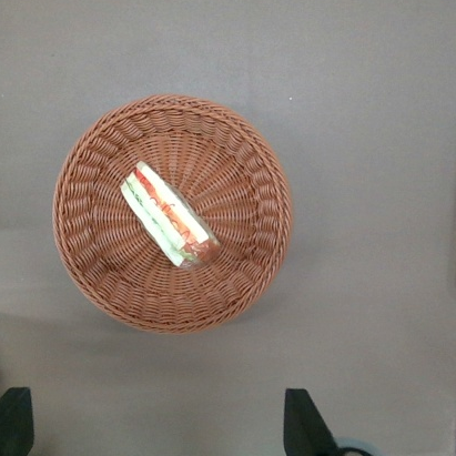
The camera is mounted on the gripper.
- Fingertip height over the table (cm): 42.8
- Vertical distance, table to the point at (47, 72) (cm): 0.0
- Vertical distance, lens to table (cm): 57.7
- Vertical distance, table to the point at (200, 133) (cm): 1.7
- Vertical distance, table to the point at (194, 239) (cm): 12.5
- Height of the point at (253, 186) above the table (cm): 1.8
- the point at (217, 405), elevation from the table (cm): 0.0
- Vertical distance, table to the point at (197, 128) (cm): 2.4
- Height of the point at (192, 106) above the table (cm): 5.6
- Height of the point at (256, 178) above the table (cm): 2.7
